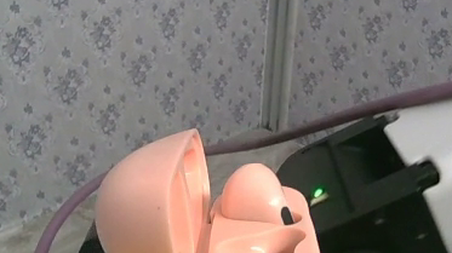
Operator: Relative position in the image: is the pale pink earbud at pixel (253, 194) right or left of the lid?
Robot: Right
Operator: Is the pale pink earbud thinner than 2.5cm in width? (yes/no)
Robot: Yes
